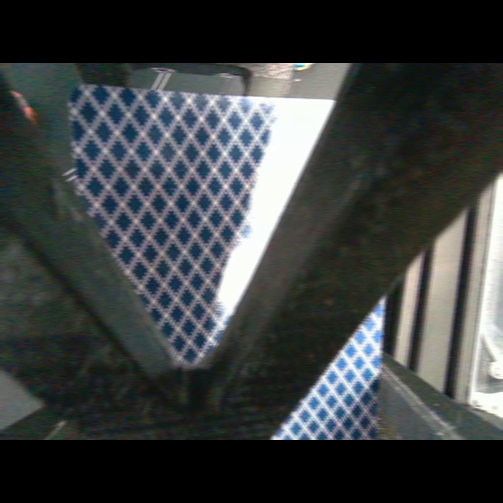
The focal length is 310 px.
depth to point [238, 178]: 2.4 inches
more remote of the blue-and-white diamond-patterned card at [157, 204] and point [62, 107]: point [62, 107]
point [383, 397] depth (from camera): 2.8 inches
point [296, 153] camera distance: 2.4 inches
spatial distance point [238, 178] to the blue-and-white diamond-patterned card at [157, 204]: 0.6 inches
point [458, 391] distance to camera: 8.9 inches
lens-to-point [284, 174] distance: 2.5 inches
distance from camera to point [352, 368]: 2.8 inches
